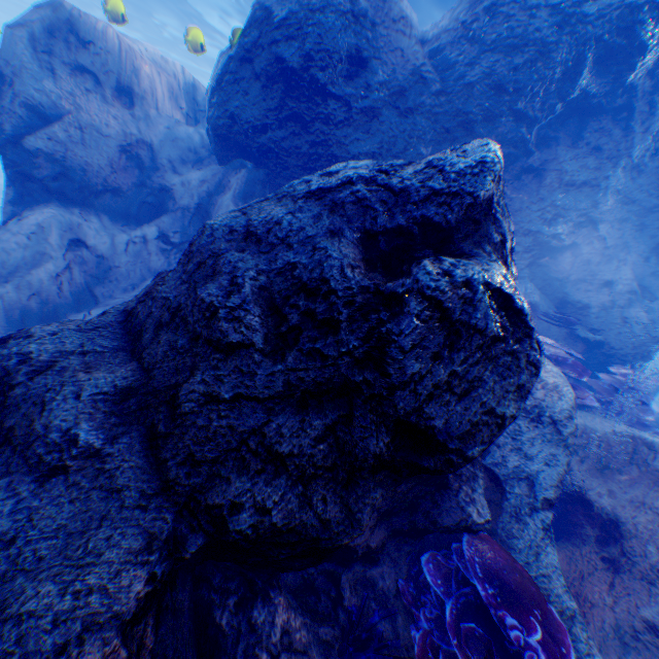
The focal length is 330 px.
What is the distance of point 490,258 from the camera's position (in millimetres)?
2209

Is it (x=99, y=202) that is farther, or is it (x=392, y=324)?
(x=99, y=202)

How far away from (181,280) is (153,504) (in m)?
1.48

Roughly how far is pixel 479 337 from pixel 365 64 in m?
6.05

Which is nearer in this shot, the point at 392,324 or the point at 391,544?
the point at 392,324

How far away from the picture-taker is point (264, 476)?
1.85 meters

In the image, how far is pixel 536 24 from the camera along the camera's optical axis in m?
5.68

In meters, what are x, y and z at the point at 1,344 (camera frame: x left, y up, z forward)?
(2.87, -0.13, 2.88)

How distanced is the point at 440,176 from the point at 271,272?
1393 millimetres

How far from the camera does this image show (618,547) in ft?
14.0

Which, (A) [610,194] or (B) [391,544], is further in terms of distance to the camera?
(A) [610,194]

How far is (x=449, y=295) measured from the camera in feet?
6.25

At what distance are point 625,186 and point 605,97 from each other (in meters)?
2.11

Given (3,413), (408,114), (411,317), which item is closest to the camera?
(411,317)

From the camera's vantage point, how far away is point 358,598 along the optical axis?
285cm

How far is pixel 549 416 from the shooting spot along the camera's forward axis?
13.6 ft

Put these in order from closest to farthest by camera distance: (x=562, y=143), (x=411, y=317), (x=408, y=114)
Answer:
(x=411, y=317)
(x=408, y=114)
(x=562, y=143)

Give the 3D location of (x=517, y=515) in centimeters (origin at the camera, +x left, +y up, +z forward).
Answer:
(-200, -198, 351)

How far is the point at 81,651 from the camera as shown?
145 cm

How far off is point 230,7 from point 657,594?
26683 mm

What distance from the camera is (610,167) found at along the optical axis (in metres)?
7.15

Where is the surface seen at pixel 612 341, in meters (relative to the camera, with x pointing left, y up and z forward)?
(-6.60, -0.28, 7.70)

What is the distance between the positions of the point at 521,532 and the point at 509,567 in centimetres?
70
